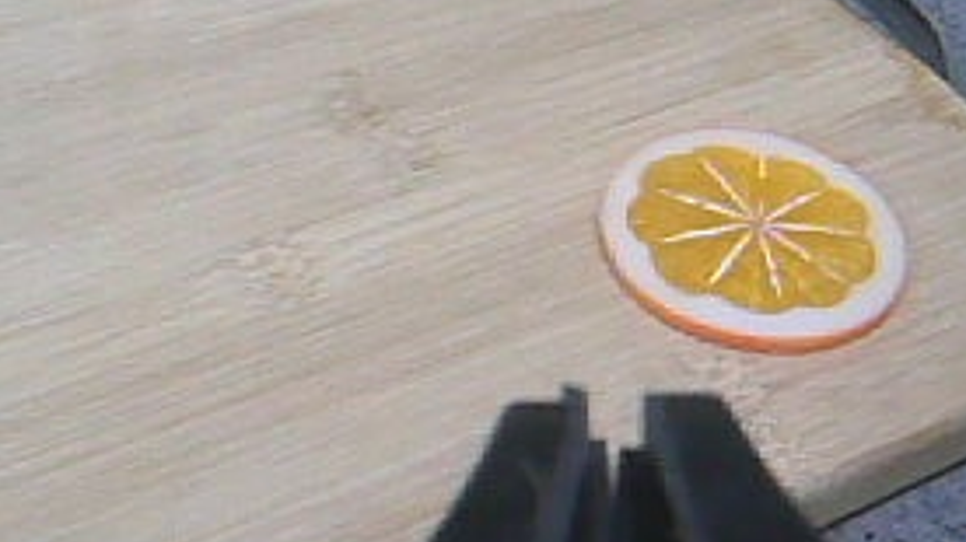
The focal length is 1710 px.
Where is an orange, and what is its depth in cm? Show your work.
Position in the image: (743, 239)
Opposite edges: (605, 191), (901, 289)
Apparent size = √((901 − 605)² + (289 − 191)²) = 312 px
True size ≈ 5.9 cm
Depth = focal length × true size ÷ apparent size = 1710 × 5.9 ÷ 312 = 32.3 cm
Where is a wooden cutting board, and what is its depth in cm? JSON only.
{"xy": [36, 243], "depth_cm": 31.0}
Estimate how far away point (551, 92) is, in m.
0.358
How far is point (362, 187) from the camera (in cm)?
33.0
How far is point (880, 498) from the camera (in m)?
0.303
